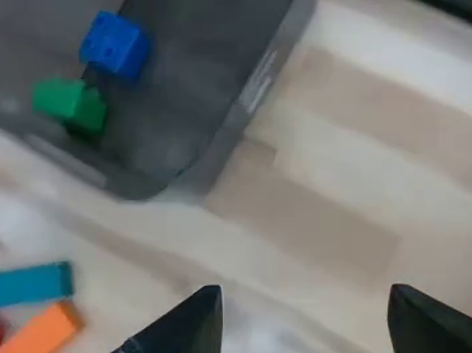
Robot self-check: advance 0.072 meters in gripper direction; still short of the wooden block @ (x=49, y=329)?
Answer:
yes
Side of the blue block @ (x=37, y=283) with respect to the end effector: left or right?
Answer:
The side of the gripper that the blue block @ (x=37, y=283) is on is the left.
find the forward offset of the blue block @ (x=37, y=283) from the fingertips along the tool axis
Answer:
The axial distance from the jaws to the blue block @ (x=37, y=283) is 6.2 inches.
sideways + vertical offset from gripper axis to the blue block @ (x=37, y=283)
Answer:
The in-plane displacement from the gripper axis to the blue block @ (x=37, y=283) amounts to 6.7 inches to the left and 2.9 inches down.
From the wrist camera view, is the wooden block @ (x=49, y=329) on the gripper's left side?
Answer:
yes
